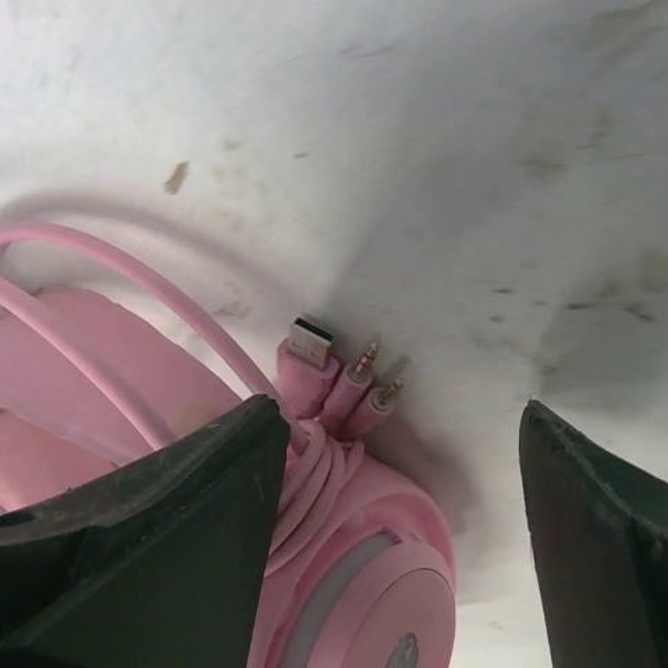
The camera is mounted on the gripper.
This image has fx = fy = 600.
Prompt: Quick one: tapping the pink headset at (70, 390) to move it nearer the pink plug at (377, 404). left or right side, as seen in the image?
Response: left

Prompt: Turned upside down by a half turn, would the image show the pink headset at (70, 390) in its right half?
Response: yes

